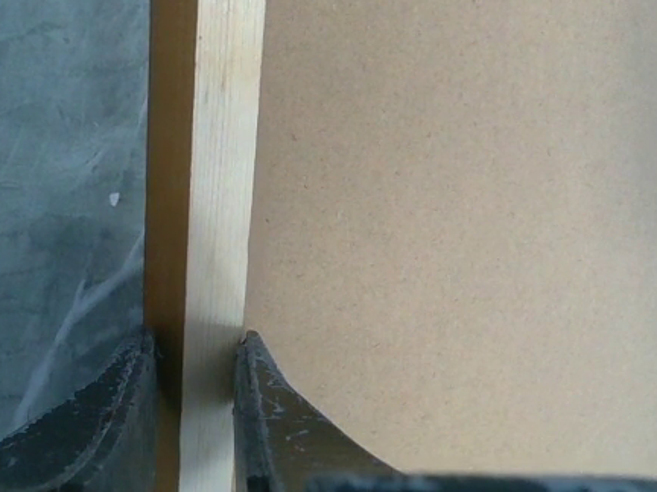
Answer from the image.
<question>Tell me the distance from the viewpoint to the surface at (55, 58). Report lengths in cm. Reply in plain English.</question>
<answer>The camera is 12.1 cm from the surface at (55, 58).</answer>
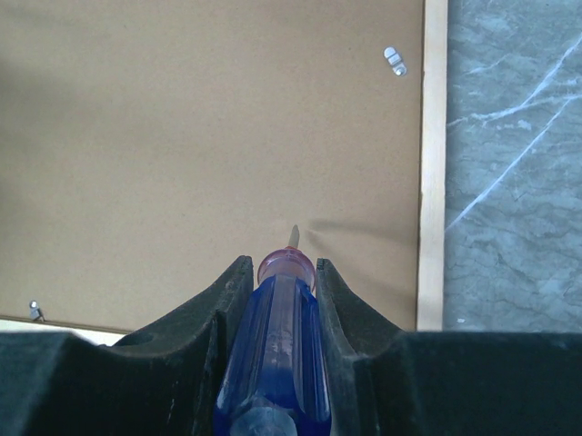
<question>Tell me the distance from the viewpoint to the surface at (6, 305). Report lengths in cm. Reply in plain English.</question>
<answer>The camera is 33.7 cm from the surface at (6, 305).</answer>
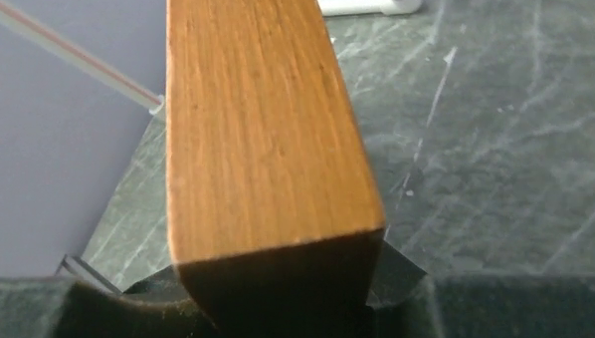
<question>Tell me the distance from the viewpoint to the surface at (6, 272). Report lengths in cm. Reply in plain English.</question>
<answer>The camera is 68.3 cm from the surface at (6, 272).</answer>
